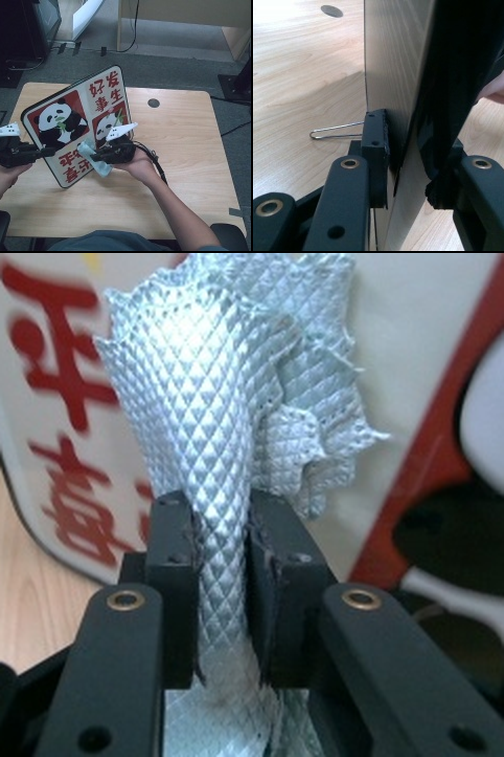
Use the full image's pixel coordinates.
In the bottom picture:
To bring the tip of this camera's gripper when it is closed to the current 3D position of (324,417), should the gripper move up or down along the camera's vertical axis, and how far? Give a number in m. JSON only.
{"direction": "up", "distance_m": 0.022}

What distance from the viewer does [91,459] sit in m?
0.149

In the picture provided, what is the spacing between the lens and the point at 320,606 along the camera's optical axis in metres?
0.073

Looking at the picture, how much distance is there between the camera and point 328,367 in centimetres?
7.9

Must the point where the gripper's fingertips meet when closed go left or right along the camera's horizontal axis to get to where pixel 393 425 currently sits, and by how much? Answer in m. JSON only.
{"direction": "right", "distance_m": 0.037}

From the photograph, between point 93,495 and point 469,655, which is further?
point 93,495

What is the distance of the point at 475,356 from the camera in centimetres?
8.3

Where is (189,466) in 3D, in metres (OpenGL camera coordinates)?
(-0.012, 0.008, -0.088)

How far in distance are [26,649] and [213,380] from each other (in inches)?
6.18

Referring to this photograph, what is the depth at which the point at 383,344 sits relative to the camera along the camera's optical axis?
89mm

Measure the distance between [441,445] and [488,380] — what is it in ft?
0.047

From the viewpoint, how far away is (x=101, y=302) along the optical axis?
0.368ft

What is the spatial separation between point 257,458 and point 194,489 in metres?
0.016

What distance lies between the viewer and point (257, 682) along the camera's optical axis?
9.2cm

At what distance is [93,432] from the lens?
5.55 inches

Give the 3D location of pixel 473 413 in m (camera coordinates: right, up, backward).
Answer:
(0.039, 0.016, -0.089)

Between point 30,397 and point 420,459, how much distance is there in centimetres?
12.3

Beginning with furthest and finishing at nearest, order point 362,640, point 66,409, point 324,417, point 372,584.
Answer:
1. point 66,409
2. point 372,584
3. point 324,417
4. point 362,640

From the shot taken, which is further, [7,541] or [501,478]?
[7,541]

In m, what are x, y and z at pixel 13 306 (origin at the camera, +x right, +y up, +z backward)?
(-0.072, 0.060, -0.128)

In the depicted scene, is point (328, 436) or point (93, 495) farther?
point (93, 495)

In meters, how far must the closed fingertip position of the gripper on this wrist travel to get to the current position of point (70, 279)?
0.076

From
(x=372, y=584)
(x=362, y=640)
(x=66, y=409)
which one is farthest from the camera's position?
(x=66, y=409)

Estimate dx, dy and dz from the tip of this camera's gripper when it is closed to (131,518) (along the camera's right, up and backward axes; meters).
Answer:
(-0.033, 0.002, -0.044)

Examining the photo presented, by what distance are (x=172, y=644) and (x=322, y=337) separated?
0.056 m

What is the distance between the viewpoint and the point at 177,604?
2.86 inches

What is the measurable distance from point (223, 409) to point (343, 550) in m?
0.040
